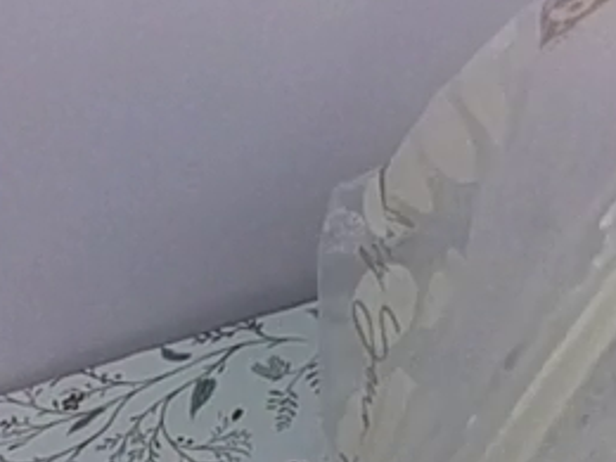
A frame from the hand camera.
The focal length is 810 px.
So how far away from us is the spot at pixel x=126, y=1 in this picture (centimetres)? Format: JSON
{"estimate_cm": 43.1}
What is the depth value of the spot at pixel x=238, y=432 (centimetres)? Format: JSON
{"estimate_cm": 47.5}
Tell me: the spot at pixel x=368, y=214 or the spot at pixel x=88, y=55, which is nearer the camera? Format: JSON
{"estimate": "spot at pixel x=88, y=55"}
